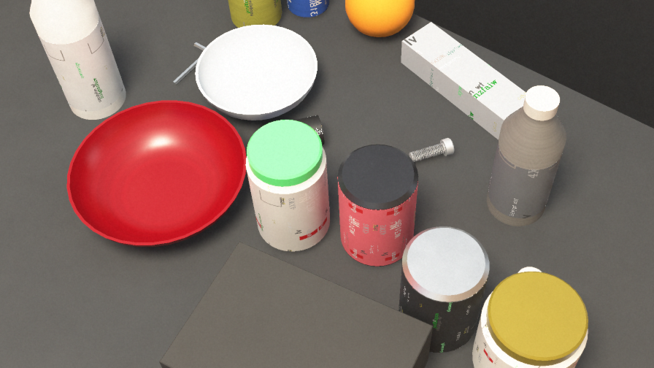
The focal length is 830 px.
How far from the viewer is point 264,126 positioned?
77.8cm

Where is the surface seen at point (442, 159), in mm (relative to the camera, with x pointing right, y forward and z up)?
(126, 907, 27)

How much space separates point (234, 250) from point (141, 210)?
16.3 centimetres

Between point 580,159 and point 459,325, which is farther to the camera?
point 580,159

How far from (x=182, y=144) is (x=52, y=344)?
254 mm

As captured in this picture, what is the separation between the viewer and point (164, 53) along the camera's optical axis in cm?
101.6

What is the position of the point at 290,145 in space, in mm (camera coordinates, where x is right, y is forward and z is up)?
(-34, 763, 35)

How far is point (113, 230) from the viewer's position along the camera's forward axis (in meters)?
0.849

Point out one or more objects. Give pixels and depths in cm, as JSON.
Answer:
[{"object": "hex key", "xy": [190, 67], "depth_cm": 99.4}, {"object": "bowl", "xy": [256, 71], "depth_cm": 98.7}, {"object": "can", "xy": [376, 204], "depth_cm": 74.4}, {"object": "bottle", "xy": [527, 159], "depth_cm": 76.4}]

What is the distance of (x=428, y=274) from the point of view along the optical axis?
2.299 ft

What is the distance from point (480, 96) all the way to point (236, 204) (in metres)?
0.289

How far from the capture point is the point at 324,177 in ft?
2.557

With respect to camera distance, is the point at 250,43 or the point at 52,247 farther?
the point at 250,43

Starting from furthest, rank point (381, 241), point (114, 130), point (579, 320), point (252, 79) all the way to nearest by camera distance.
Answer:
point (252, 79), point (114, 130), point (381, 241), point (579, 320)

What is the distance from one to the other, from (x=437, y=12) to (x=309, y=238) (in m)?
0.669

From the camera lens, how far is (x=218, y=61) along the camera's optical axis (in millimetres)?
977

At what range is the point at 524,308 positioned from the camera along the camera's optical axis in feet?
2.272

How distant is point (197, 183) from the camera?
35.27 inches
